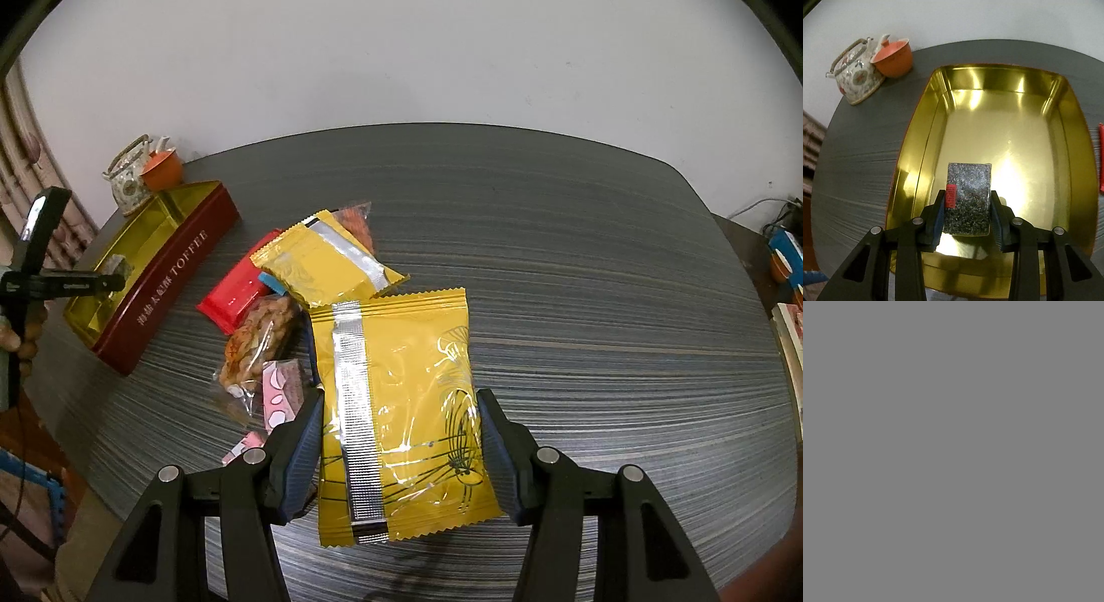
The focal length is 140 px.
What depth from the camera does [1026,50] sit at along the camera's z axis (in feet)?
0.763

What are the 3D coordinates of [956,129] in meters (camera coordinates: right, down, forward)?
(0.004, -0.026, 0.174)

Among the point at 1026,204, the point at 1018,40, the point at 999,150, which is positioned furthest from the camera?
the point at 1018,40

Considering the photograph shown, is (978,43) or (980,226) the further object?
(978,43)

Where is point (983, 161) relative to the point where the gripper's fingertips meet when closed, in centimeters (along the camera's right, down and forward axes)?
(2.0, -2.7, 2.2)

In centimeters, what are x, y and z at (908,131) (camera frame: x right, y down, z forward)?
(-4.2, -1.7, 12.7)

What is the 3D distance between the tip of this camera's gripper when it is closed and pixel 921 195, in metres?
0.051

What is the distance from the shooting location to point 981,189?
10.8cm

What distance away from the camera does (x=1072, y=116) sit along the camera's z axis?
0.118 meters

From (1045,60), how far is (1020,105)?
168 millimetres

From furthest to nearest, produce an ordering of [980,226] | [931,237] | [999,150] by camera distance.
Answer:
[999,150] → [980,226] → [931,237]

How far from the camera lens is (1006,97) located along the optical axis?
178mm

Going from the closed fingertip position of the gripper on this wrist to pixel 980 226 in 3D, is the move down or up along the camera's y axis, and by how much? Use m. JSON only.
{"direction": "down", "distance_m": 0.021}

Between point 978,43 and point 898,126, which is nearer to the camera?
point 898,126

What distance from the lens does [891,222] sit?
10.2cm

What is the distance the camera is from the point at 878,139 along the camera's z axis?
0.659ft

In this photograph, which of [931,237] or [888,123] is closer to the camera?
[931,237]

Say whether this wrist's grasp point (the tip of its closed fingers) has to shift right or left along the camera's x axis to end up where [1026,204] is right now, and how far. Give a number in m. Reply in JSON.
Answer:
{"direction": "right", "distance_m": 0.061}

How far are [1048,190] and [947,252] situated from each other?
0.125 m

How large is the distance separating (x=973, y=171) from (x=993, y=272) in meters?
0.108

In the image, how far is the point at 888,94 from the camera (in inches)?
9.67

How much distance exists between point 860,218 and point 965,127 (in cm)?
19.4

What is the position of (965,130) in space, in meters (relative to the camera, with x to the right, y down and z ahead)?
(0.014, -0.024, 0.171)

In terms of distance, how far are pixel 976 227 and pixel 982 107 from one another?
0.144 m

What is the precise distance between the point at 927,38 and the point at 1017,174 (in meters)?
0.374

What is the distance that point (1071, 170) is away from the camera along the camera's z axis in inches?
4.68

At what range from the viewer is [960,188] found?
0.111 m
